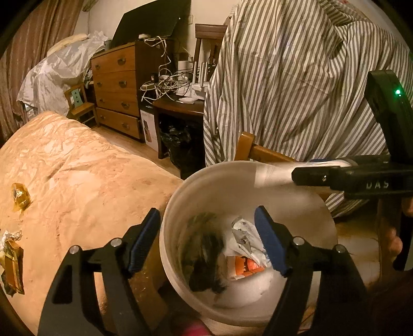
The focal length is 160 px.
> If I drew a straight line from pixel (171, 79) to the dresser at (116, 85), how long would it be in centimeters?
50.7
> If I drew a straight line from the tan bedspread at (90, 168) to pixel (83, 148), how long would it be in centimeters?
10.0
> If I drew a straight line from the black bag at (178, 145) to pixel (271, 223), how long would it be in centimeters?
78.3
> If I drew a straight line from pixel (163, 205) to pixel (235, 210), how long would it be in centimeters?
15.9
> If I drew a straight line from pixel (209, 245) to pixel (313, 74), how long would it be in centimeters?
65.9
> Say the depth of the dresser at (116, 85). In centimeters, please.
98.3
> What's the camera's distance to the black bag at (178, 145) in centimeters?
83.1
